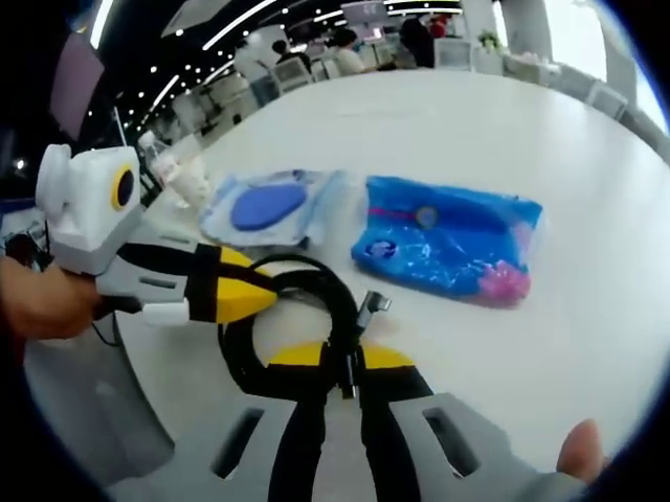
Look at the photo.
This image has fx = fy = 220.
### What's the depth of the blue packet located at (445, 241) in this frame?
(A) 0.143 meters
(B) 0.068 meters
(A)

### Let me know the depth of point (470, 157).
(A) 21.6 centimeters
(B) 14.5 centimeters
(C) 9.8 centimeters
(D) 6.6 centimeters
(A)

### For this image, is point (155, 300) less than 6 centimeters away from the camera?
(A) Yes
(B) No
(B)

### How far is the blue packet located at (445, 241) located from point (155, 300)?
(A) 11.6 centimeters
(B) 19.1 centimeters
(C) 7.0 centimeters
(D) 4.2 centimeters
(B)

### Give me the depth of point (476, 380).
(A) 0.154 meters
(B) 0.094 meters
(B)

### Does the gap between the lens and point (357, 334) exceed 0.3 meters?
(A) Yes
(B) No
(B)

